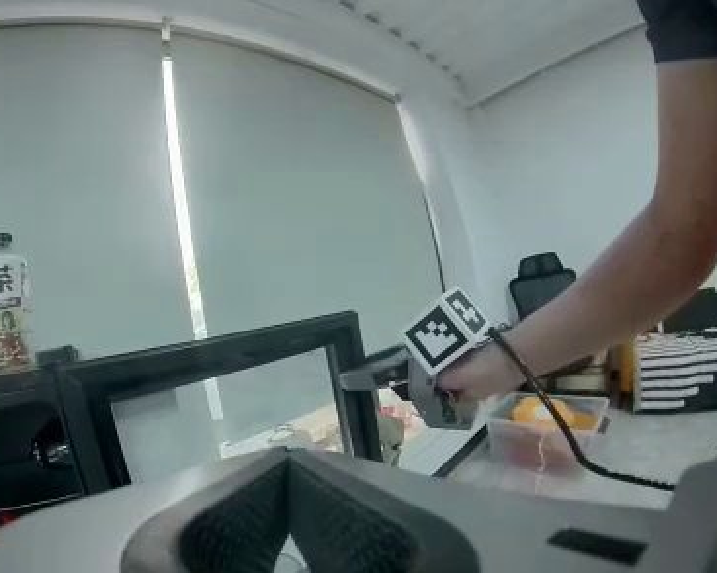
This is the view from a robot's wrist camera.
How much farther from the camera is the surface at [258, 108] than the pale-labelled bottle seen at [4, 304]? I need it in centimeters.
110
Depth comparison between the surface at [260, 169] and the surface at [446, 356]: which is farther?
surface at [260, 169]
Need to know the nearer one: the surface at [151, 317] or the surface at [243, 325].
surface at [151, 317]
